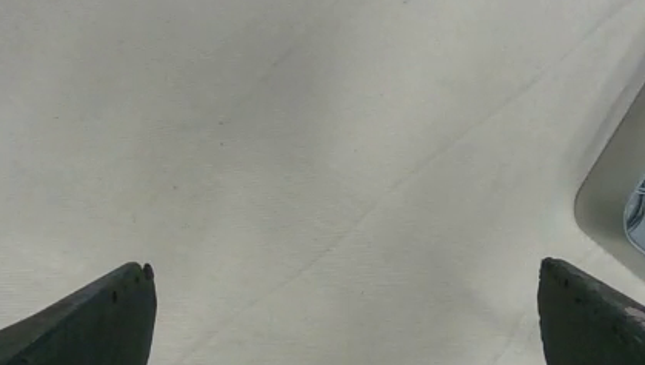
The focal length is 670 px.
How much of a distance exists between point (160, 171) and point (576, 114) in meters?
0.16

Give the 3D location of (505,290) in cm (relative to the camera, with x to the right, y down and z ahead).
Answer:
(7.2, 4.2, 25.8)

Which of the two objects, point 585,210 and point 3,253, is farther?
point 585,210

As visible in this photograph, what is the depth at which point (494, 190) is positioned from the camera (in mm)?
253

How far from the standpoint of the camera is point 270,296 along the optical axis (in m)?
0.23

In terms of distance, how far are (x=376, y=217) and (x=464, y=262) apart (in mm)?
41

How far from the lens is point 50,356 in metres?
0.10

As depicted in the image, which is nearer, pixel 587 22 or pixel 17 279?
pixel 17 279

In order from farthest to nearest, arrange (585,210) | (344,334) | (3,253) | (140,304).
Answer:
(585,210) → (344,334) → (3,253) → (140,304)

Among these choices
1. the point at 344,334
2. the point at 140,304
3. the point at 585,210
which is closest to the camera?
the point at 140,304

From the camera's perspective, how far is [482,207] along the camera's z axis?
0.25 meters

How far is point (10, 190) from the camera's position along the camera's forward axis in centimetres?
20.4

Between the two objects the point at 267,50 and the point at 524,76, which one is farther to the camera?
the point at 524,76

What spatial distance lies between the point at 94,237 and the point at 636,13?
0.22 meters

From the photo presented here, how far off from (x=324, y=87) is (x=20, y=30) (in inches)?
3.74

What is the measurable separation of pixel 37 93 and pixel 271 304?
0.330 ft

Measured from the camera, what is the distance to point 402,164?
24.0cm

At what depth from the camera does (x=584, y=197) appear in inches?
10.30

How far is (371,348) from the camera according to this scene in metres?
0.24

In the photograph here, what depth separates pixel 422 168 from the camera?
24.3 centimetres

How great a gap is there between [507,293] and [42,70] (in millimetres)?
183

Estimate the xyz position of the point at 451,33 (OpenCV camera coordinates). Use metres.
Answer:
(0.047, -0.054, 0.241)

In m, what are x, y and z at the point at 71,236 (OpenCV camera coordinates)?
(-0.078, 0.017, 0.210)
